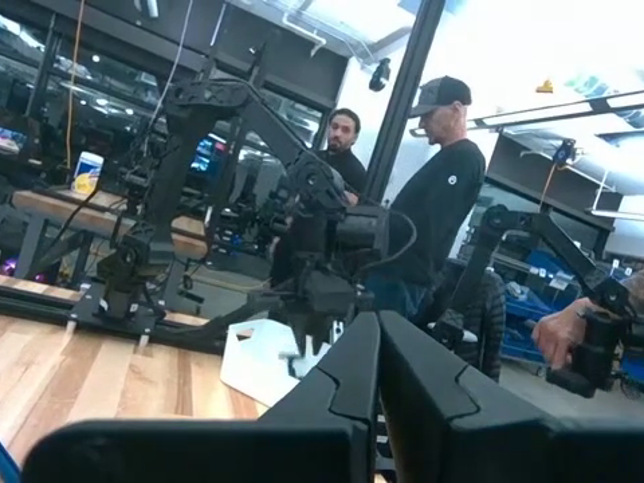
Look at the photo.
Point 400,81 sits 78.0 centimetres from the camera.
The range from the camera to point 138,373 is 60.8 centimetres.
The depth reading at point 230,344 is 65.7 centimetres.
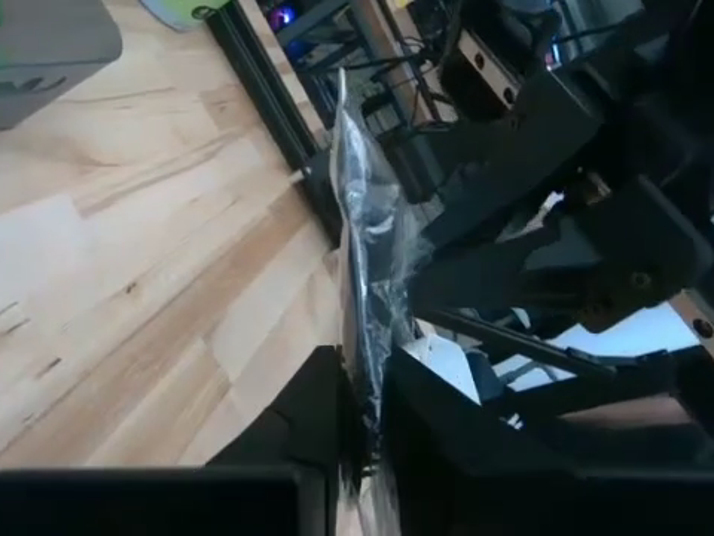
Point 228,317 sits 38.2 centimetres from the camera.
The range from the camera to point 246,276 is 42.6 centimetres.
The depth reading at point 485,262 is 15.3 centimetres.
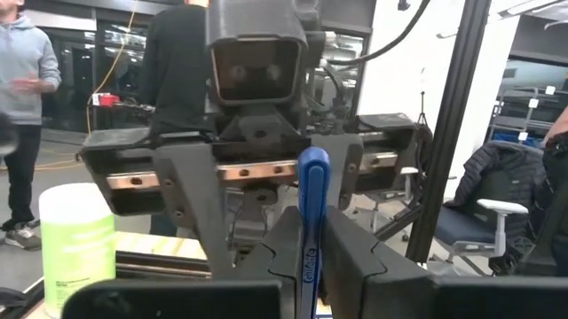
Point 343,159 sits 15.7 centimetres from the camera.
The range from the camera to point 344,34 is 448.9 centimetres.
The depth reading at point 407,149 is 18.0 centimetres.
